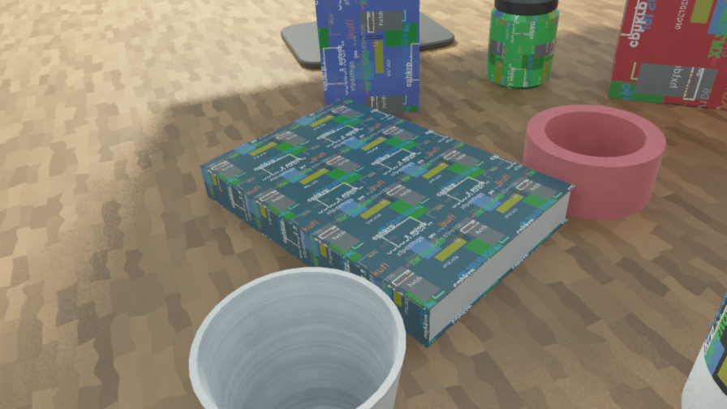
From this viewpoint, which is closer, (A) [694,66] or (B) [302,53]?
(A) [694,66]

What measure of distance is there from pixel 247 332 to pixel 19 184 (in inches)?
14.87

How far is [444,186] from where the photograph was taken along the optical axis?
418 millimetres

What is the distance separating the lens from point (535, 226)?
0.389 metres

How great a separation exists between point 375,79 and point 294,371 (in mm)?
362

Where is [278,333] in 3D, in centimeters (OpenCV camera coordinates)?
(-4.2, 6.4, 27.4)

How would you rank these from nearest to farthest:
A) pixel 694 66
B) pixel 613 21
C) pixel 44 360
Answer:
pixel 44 360 < pixel 694 66 < pixel 613 21

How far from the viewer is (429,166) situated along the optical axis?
0.442 m

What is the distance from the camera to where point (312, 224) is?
1.274 ft

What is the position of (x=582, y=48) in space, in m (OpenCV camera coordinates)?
(0.284, -0.203, 0.719)

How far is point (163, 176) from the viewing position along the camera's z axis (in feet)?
1.690

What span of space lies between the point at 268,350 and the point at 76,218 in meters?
0.280

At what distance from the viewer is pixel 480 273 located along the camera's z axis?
35.4 centimetres

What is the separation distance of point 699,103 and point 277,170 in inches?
17.11

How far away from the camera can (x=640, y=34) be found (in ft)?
1.805

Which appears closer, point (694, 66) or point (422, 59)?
point (694, 66)

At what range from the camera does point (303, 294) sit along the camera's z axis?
268 millimetres

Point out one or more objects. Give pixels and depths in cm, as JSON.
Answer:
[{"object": "book", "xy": [391, 207], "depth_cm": 40.0}, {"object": "jar", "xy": [522, 42], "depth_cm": 59.0}]
